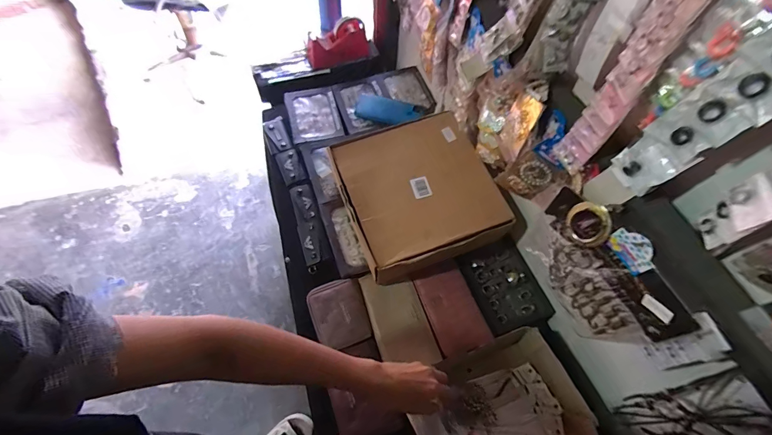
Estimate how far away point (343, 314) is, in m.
0.633
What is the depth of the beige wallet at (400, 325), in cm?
65.3
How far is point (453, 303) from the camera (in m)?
0.640
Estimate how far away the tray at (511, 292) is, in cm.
68.9
